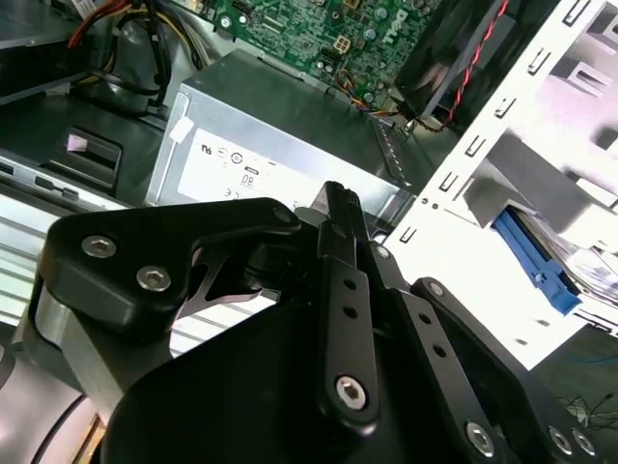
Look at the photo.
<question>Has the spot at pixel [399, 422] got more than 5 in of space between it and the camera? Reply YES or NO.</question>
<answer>NO.</answer>
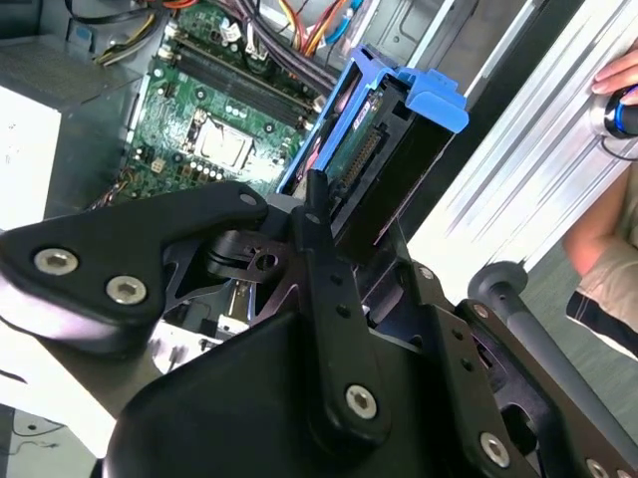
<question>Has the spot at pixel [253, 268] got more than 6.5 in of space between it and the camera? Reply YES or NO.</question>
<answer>NO.</answer>
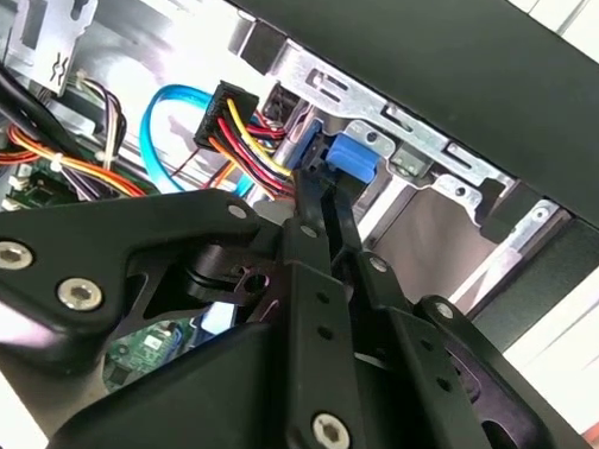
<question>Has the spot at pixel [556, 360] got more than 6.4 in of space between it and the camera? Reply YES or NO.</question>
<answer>YES.</answer>
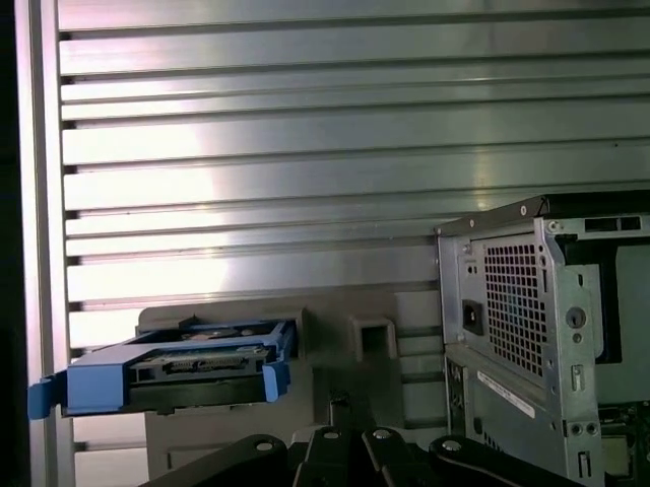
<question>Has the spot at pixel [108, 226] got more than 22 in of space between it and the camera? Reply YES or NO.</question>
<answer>NO.</answer>
